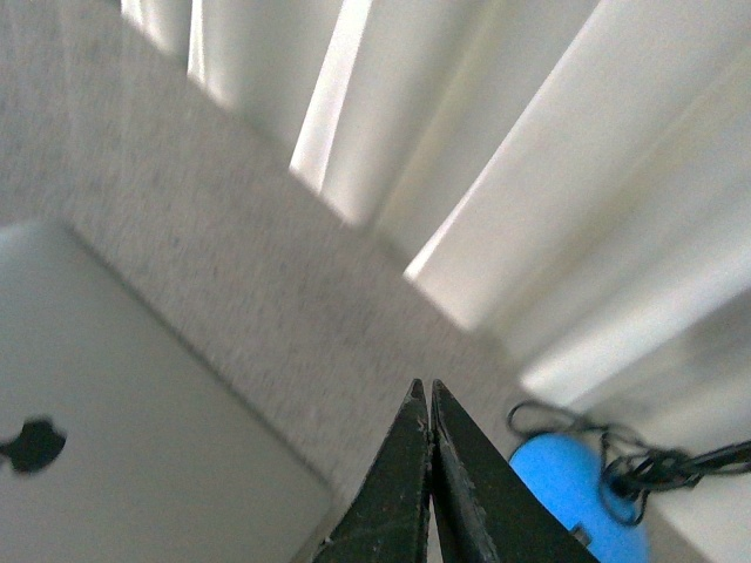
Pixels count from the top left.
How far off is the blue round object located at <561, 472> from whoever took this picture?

around 38.5cm

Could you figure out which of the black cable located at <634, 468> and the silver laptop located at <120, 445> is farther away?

the black cable

